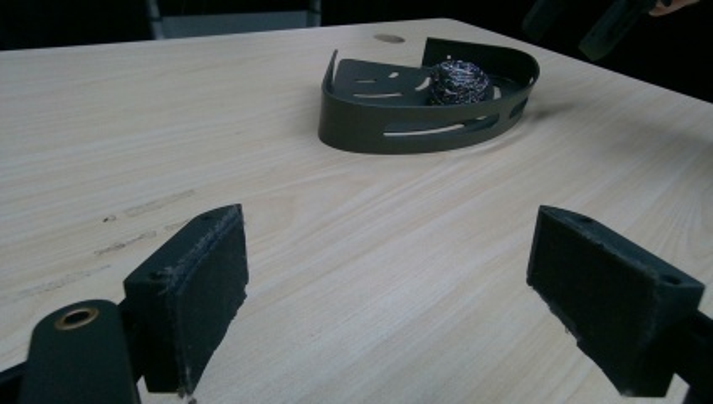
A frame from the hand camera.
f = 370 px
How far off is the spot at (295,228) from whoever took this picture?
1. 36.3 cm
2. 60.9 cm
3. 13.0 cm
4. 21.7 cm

4.

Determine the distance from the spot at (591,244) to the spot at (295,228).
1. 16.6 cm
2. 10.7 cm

1.

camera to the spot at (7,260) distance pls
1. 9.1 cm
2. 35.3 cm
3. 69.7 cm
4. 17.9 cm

4.

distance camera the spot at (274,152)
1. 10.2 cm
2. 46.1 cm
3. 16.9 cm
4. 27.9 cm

4.

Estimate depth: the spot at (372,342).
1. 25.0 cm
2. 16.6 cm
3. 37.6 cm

2.

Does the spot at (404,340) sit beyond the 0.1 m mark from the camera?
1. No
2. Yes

2.

